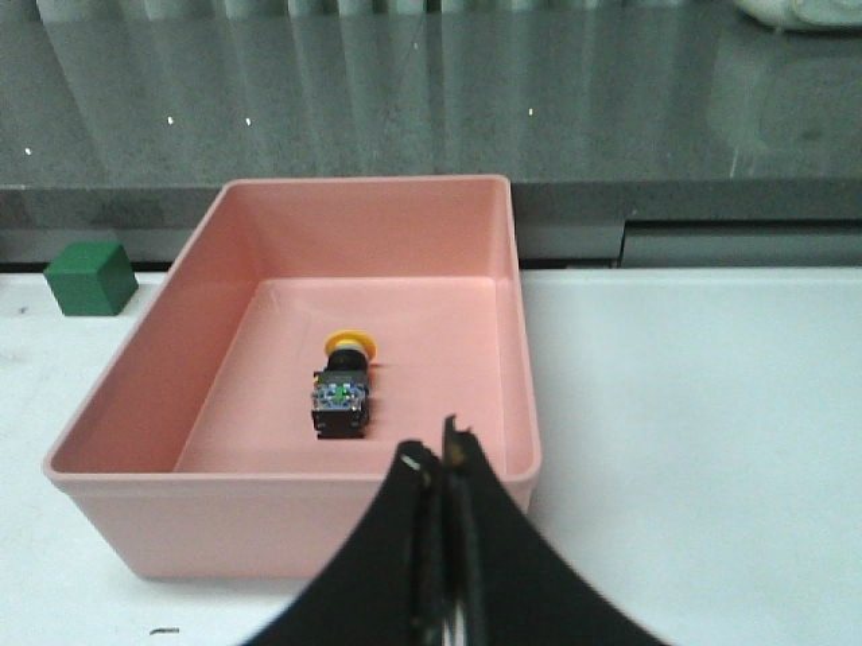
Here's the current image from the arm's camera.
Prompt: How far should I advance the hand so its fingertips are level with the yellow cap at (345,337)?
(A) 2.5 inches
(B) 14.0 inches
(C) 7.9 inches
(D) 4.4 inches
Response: B

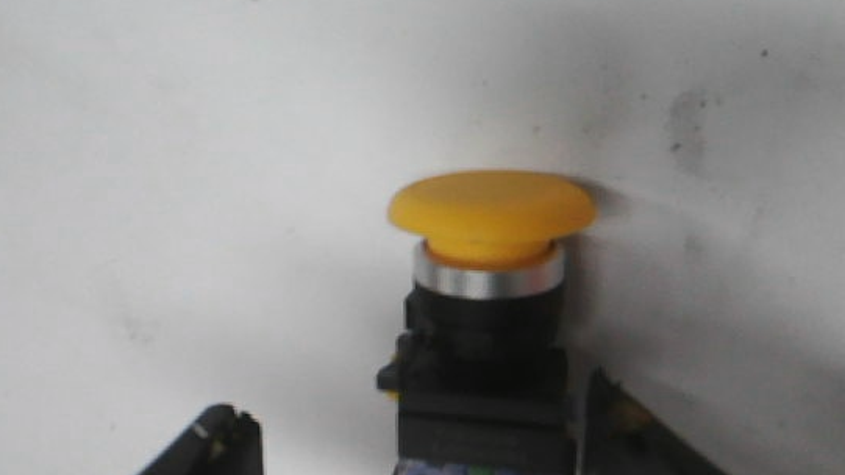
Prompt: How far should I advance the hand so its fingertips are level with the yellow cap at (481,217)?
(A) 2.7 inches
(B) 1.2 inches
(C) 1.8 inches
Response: B

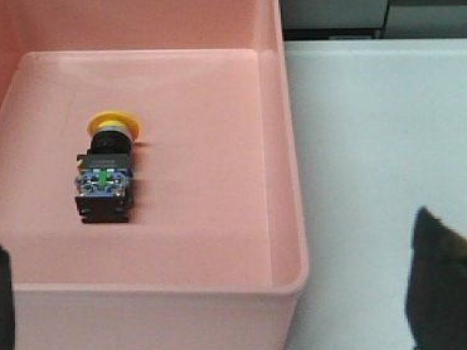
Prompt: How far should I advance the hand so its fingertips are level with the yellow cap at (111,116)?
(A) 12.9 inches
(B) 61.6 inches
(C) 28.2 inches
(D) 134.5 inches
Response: A

